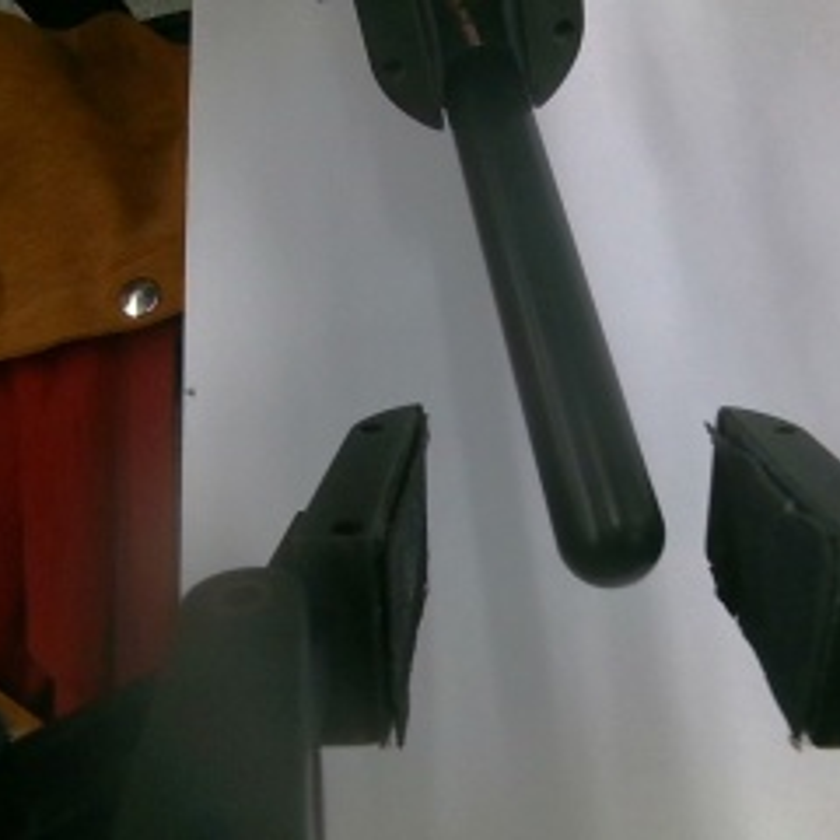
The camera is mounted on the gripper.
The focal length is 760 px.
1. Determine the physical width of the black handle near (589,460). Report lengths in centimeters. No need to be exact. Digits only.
1
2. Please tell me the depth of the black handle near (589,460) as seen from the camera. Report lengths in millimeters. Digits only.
81
